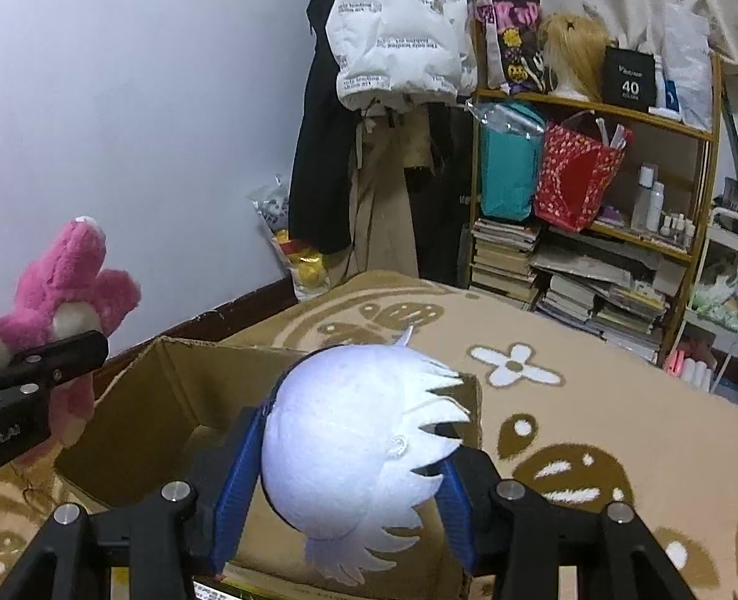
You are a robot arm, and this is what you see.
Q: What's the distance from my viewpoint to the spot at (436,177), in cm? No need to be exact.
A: 118 cm
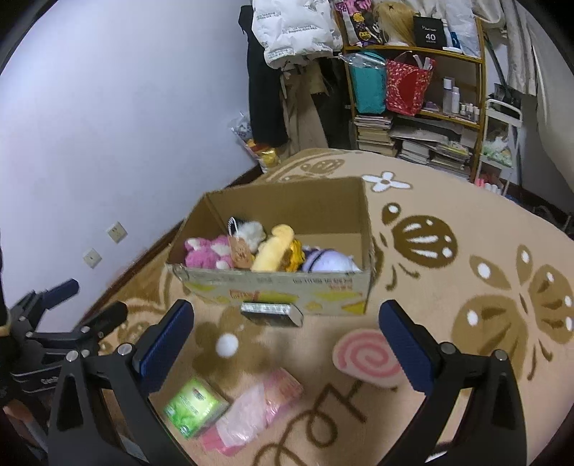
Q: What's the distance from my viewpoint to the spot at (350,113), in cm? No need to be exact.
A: 107 cm
